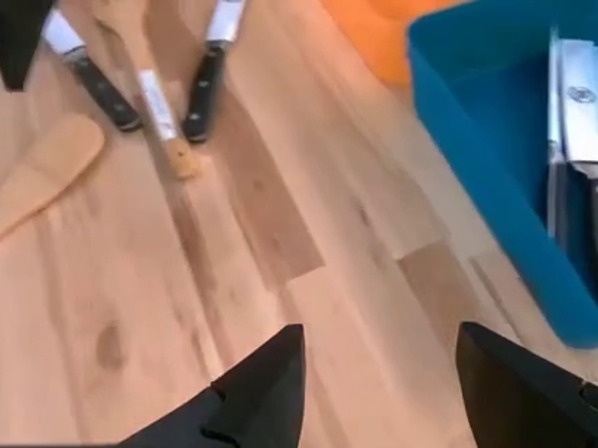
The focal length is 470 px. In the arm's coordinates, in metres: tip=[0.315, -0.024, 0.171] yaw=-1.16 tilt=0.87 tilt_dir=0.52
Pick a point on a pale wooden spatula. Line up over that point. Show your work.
Pale wooden spatula: at (61, 156)
Spot straight below the gripper: (403, 444)
Error right in the picture ≈ -0.272 m
Error up in the picture ≈ 0.224 m
Picture right, in the arm's axes = (cos(yaw), sin(yaw)) = (cos(-1.16), sin(-1.16)) = (0.399, -0.917)
Picture up, in the arm's axes = (-sin(yaw), cos(yaw)) = (0.917, 0.399)
Move = error right · picture right + error up · picture up = -0.272 · (0.399, -0.917) + 0.224 · (0.917, 0.399) = (0.097, 0.339) m
Target = tip + move = (0.315, -0.024) + (0.097, 0.339) = (0.412, 0.315) m
Distance to move = √(0.097² + 0.339²) = 0.353 m
Already lined up (within 0.02 m)? 0.353 ≥ 0.02, so no
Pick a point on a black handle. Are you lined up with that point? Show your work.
Black handle: at (195, 127)
Spot straight below the gripper: (403, 444)
Error right in the picture ≈ -0.153 m
Error up in the picture ≈ 0.237 m
Picture right, in the arm's axes = (cos(yaw), sin(yaw)) = (cos(-1.16), sin(-1.16)) = (0.399, -0.917)
Picture up, in the arm's axes = (-sin(yaw), cos(yaw)) = (0.917, 0.399)
Move = error right · picture right + error up · picture up = -0.153 · (0.399, -0.917) + 0.237 · (0.917, 0.399) = (0.156, 0.235) m
Target = tip + move = (0.315, -0.024) + (0.156, 0.235) = (0.471, 0.211) m
Distance to move = √(0.156² + 0.235²) = 0.282 m
Lined up (within 0.02 m)? 0.282 ≥ 0.02, so no
